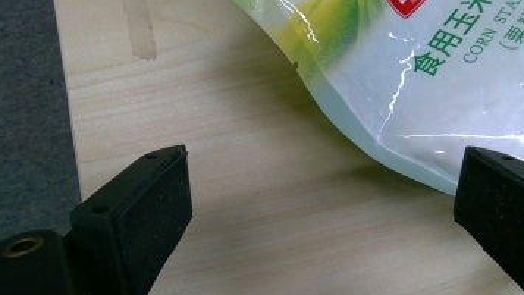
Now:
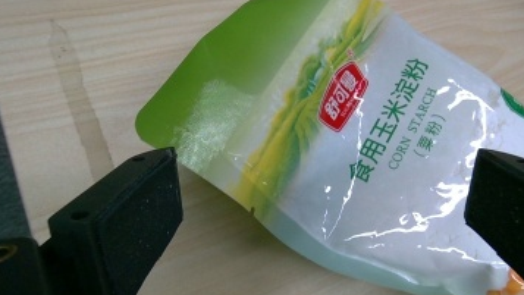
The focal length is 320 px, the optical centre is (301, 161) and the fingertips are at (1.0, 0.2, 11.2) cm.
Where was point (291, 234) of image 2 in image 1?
[338, 111]
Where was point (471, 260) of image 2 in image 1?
out of view
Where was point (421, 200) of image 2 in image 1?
[504, 96]
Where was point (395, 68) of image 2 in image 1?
out of view
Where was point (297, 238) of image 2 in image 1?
[344, 119]
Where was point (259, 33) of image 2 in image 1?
out of view
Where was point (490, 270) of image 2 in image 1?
out of view
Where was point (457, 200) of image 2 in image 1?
out of view
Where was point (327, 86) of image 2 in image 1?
out of view
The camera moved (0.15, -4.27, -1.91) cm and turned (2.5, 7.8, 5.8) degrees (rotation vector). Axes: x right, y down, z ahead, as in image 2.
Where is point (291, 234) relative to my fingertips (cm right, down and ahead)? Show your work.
Match in image 1: (338, 111)
Lens distortion: small
Corrected for the turn = (338, 111) rotated by (-2.5, -7.8, -5.8) degrees = (290, 124)
Disparity in y = 124 - 234 = -110 px
Pixels from centre = 124 - 161 = -37 px
Depth = (focal length * move down - pixels from centre * move ahead) / disparity = (320 * (-4.27) - (-37) * (-1.91)) / (-110) = (-1366.4 - 70.67) / (-110) = -1437.07 / (-110) = 13.1 cm
Right of the camera = (x - centre x) * depth / focal length = (291 - 301) * 13.1 / 320 = -0.4 cm
Down from the camera = (y - centre y) * depth / focal length = (234 - 161) * 13.1 / 320 = 3.0 cm
Offset = (right, down, depth) - fingertips = (-0.4, 3.0, 13.1) - (1.0, 0.2, 11.2) = (-1.4, 2.8, 1.9) cm
Between the fingers? no
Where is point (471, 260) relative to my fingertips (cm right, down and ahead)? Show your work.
Match in image 1: out of view, so can't triangulate
Depth ~ 13.9 cm
Right of the camera = (x - centre x) * depth / focal length = (471 - 301) * 13.9 / 320 = 7.4 cm
Down from the camera = (y - centre y) * depth / focal length = (260 - 161) * 13.9 / 320 = 4.3 cm
Offset = (right, down, depth) - fingertips = (7.4, 4.3, 13.9) - (1.0, 0.2, 11.2) = (6.4, 4.1, 2.7) cm
Between the fingers? no
